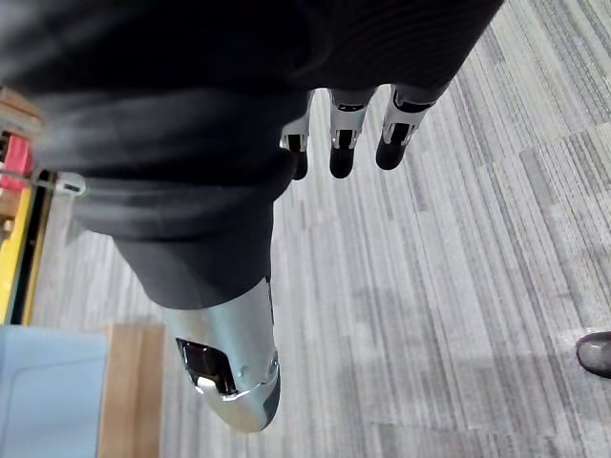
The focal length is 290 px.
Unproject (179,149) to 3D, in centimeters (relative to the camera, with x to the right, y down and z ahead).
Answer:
(-1.9, -1.4, 4.5)

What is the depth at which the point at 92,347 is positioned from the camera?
0.943 m

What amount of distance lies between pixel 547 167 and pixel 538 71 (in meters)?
0.204

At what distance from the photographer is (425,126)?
67.5 cm

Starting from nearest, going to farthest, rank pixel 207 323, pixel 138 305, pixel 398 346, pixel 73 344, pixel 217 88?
1. pixel 217 88
2. pixel 207 323
3. pixel 398 346
4. pixel 73 344
5. pixel 138 305

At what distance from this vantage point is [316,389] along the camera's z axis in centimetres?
70.0

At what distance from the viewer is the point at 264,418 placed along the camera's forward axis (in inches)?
5.39

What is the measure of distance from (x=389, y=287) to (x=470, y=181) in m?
0.277

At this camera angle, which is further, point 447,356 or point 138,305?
point 138,305

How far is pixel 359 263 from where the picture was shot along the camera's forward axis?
27.66 inches

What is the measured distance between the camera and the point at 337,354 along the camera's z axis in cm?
68.7

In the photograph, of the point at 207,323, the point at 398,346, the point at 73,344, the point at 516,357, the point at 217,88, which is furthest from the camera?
the point at 73,344

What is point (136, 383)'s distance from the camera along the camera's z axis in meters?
1.011

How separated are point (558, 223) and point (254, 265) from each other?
0.637 metres

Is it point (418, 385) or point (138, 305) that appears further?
point (138, 305)

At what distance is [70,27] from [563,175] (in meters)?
0.699

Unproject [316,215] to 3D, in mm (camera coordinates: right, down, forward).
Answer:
(51, -70, 813)

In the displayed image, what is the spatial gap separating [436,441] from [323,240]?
48.4 centimetres

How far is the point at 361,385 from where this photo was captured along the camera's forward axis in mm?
639

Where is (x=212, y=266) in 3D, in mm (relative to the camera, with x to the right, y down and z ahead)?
(-18, 6, 61)

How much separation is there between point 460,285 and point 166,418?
1052 millimetres

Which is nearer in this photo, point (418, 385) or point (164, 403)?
point (418, 385)

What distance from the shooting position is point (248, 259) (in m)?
0.065
